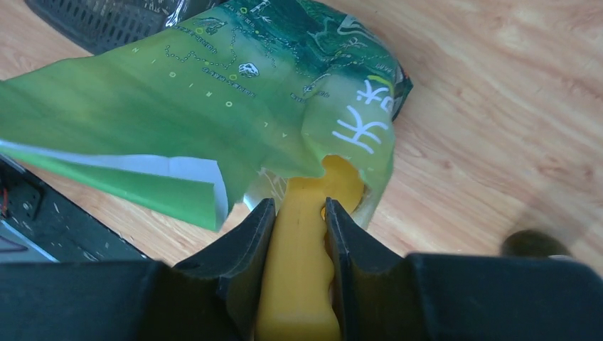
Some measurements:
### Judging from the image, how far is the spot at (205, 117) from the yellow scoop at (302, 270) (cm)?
11.8

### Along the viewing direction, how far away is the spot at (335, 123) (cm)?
18.5

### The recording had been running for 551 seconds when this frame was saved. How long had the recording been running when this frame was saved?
It had been running for 551 seconds.

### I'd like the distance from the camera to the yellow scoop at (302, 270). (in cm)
9.1

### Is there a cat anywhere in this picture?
No, there isn't.

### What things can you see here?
Green bag, yellow object, dark gripper fingers, black mesh-like tray, dark rounded object, wooden surface

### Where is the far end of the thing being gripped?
The far end of the yellow object is in the opening of the green bag.

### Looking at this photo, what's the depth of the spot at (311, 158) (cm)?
17.1

